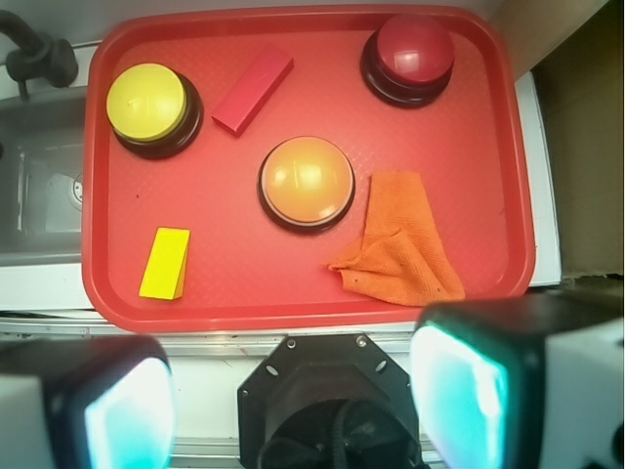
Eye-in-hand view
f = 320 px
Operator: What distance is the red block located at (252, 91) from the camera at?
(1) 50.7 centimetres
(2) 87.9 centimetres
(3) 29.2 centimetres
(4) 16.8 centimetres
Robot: 3
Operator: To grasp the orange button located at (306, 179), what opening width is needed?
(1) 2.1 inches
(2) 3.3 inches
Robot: 2
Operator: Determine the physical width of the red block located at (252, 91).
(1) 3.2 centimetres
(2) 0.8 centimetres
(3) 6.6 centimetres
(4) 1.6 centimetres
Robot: 1
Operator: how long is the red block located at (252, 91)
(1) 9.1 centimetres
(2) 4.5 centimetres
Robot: 1
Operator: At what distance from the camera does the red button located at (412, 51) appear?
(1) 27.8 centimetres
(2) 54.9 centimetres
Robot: 1
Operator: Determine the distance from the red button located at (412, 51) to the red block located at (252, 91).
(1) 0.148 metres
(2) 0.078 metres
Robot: 1
